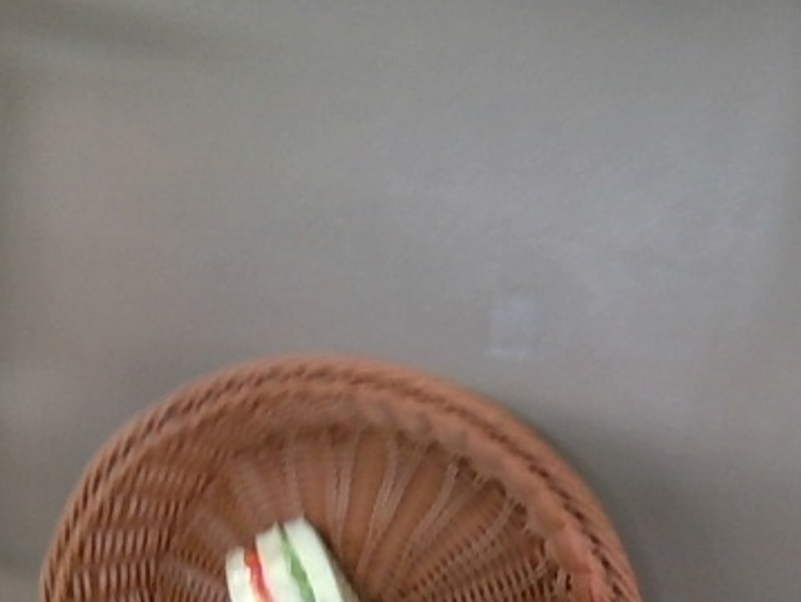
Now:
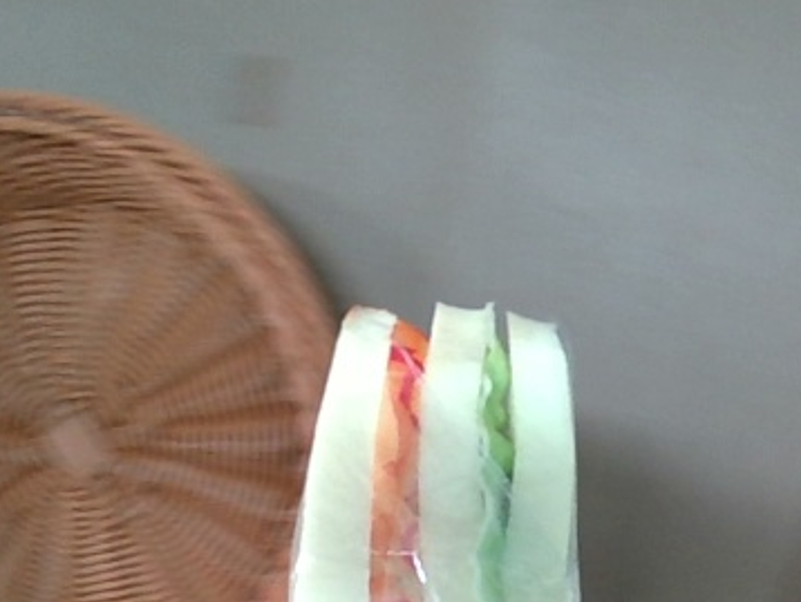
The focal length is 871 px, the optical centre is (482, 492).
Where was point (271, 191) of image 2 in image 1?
[537, 416]
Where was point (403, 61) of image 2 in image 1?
[664, 308]
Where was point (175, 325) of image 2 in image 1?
[450, 538]
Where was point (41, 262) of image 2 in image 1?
[320, 482]
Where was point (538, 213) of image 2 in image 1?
[781, 438]
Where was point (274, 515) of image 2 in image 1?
out of view
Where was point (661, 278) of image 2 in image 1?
out of view
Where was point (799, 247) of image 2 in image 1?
out of view
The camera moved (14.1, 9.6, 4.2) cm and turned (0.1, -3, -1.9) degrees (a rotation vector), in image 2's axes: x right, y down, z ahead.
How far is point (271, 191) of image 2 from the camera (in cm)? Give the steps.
Same point in image 1: (537, 416)
Lens distortion: small
Corrected for the turn = (537, 416) rotated by (-0.1, 3, 1.9) degrees = (585, 420)
Shift in x = 585 - 271 = 314 px
Pixels from centre = 585 - 482 = 103 px
Depth = (focal length * move right - pixels from centre * move ahead) / shift = (871 * 14.1 - 103 * 4.2) / 314 = (12281.1 - 432.6) / 314 = 11848.5 / 314 = 37.7 cm
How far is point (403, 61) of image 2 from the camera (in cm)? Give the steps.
Same point in image 1: (664, 308)
Lens distortion: small
Corrected for the turn = (664, 308) rotated by (-0.1, 3, 1.9) degrees = (718, 314)
Shift in x = 718 - 403 = 315 px
Pixels from centre = 718 - 482 = 236 px
Depth = (focal length * move right - pixels from centre * move ahead) / shift = (871 * 14.1 - 236 * 4.2) / 315 = (12281.1 - 991.2) / 315 = 11289.9 / 315 = 35.8 cm
